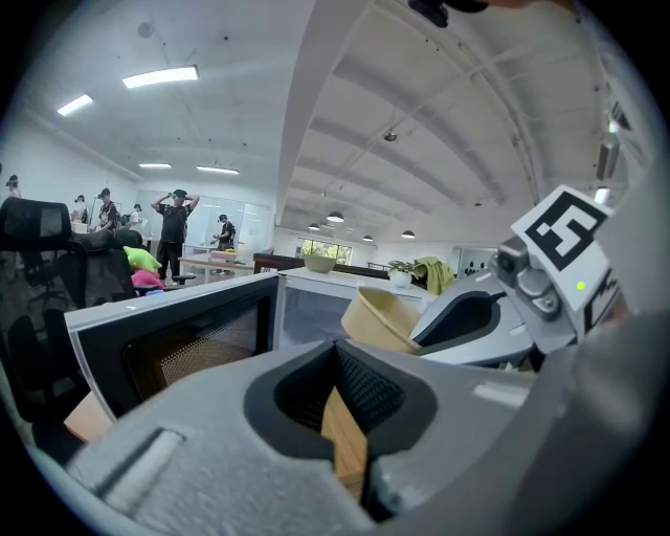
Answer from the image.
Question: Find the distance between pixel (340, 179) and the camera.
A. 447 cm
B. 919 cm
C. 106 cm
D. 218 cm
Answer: A. 447 cm

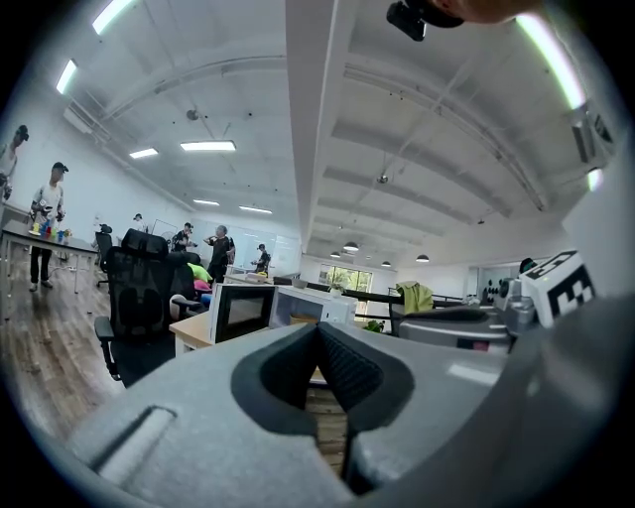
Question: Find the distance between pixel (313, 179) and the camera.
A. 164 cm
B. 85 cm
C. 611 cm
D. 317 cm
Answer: A. 164 cm

